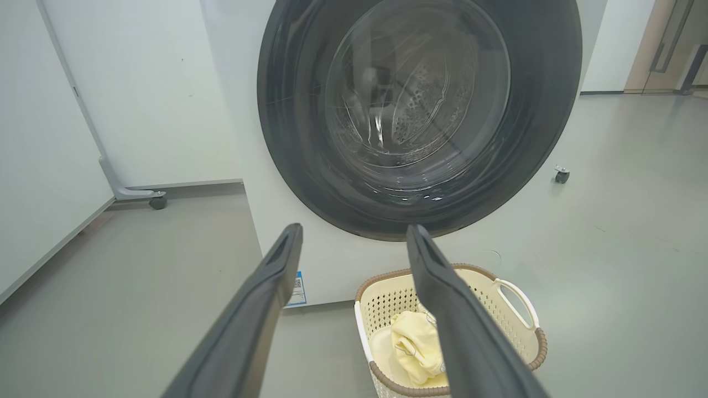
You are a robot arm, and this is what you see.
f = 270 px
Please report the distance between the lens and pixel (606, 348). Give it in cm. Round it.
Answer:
52
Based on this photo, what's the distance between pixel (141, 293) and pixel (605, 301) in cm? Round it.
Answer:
116
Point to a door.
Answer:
(287, 137)
